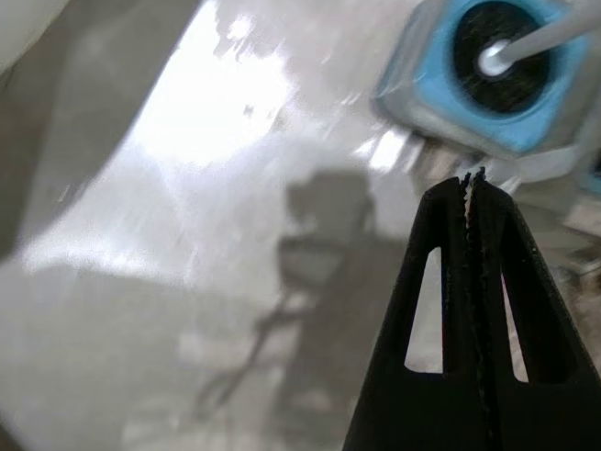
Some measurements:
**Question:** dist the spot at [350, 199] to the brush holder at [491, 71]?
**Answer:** approximately 0.210 m

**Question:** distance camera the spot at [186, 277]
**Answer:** approximately 0.559 m

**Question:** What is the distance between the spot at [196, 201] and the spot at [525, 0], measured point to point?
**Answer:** approximately 0.324 m

